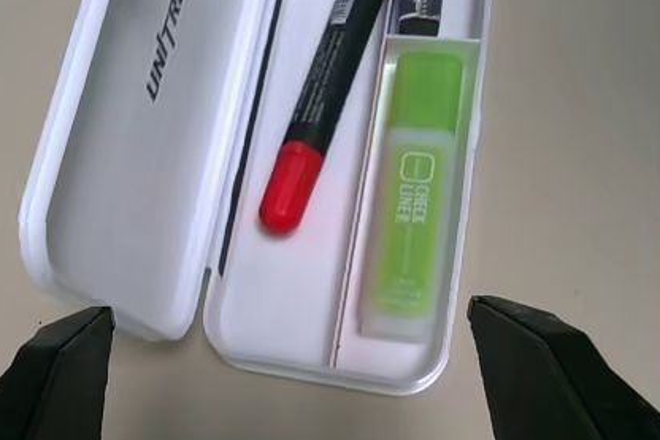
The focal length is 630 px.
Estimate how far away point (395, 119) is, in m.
0.24
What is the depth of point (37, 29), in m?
0.29
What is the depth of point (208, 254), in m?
0.23
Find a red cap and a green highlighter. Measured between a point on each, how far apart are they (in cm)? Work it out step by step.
Red cap: at (299, 164), depth: about 23.2 cm
Green highlighter: at (414, 183), depth: about 22.6 cm
Difference in the image plane: about 4.2 cm
Depth difference = 23.2 - 22.6 = 0.6 cm
Distance = sqrt(difference in the image plane^2 + depth difference^2) = sqrt(4.2^2 + 0.6^2) = 4.2 cm
